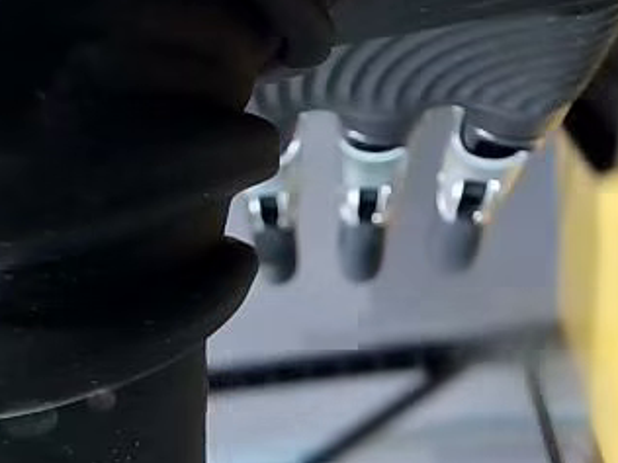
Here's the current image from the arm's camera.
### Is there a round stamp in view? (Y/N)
N

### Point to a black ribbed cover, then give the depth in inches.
(24, 141), 2 inches

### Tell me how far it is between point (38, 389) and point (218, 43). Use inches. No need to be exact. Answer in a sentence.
Going straight from point (38, 389) to point (218, 43) covers 2 inches.

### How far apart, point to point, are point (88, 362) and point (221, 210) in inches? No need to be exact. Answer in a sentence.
From point (88, 362) to point (221, 210) it is 1 inch.

